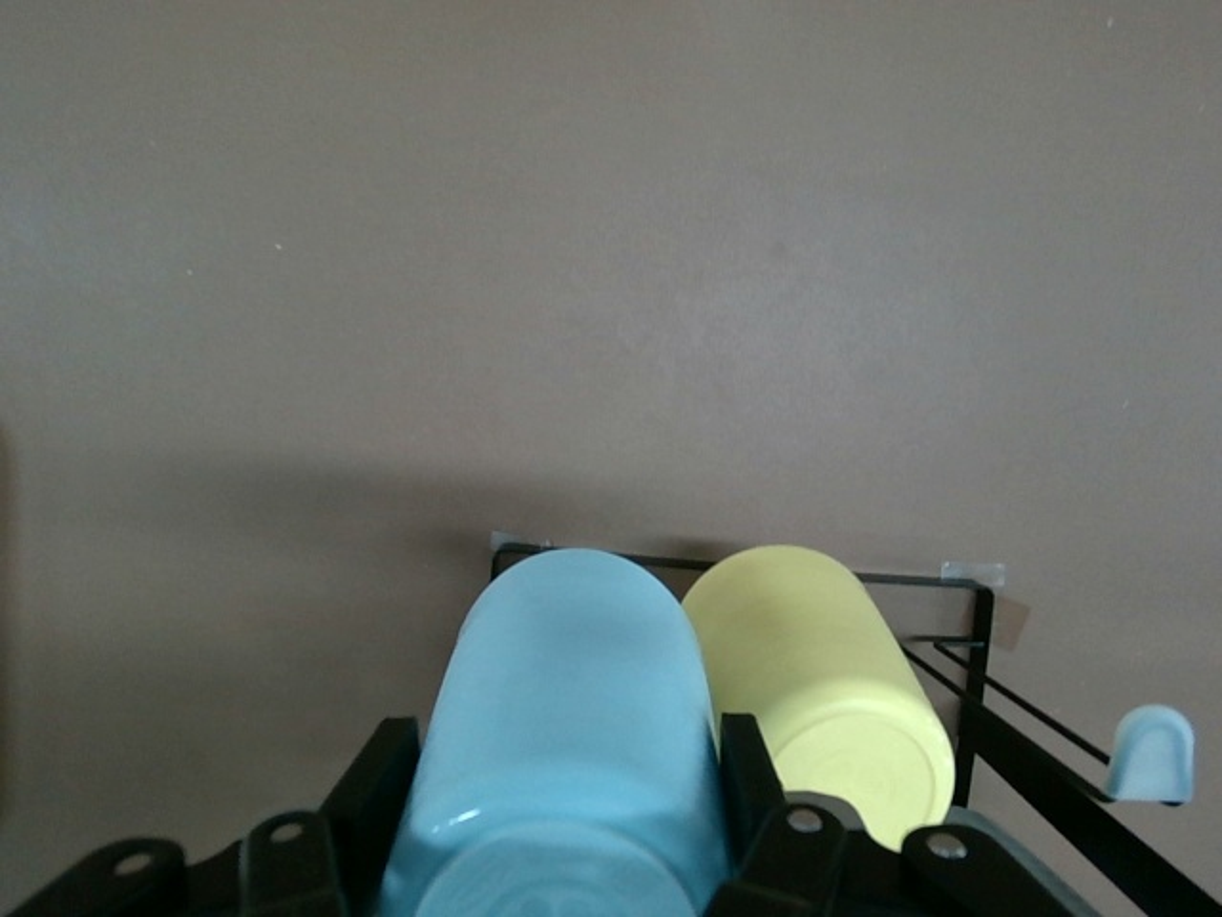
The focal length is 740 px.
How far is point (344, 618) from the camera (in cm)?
33.9
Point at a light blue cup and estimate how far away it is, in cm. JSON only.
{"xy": [566, 801], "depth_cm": 11.0}
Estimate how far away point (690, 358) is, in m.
0.333
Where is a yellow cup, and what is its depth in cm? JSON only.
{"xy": [799, 648], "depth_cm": 20.2}
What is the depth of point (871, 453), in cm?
34.0
